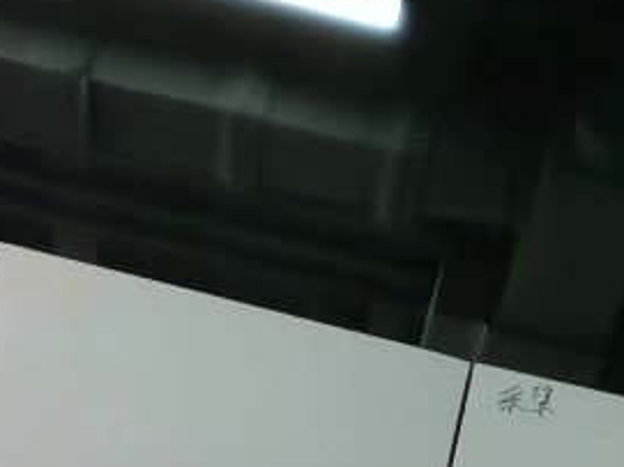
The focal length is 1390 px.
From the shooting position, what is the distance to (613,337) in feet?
10.619

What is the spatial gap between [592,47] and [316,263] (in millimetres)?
930

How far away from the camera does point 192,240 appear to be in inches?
130.50

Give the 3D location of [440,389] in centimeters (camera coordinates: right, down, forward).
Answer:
(10.1, 12.4, 109.5)

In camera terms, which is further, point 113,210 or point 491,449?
point 113,210

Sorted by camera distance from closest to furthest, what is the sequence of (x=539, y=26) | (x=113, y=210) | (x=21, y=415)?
(x=21, y=415), (x=539, y=26), (x=113, y=210)

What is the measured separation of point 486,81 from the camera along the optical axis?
108.96 inches

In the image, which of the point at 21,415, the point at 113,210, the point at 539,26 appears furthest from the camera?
the point at 113,210

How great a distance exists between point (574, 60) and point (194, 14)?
0.761 metres

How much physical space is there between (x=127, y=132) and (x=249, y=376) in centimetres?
206.0

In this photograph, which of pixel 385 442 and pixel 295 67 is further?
pixel 295 67

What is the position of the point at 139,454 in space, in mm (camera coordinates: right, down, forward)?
(-126, 162, 1039)

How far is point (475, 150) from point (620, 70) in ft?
1.248

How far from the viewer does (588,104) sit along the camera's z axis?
8.997ft

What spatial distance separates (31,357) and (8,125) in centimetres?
213.6

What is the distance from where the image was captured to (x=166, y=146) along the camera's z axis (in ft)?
10.150

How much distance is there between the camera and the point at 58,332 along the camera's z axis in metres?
1.092

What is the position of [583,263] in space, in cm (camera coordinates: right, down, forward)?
(60.6, 6.7, 307.4)

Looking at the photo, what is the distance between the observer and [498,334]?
3.328m

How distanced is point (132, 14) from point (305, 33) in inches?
13.92

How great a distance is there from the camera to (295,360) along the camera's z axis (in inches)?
43.22

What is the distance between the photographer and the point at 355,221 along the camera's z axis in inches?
123.89
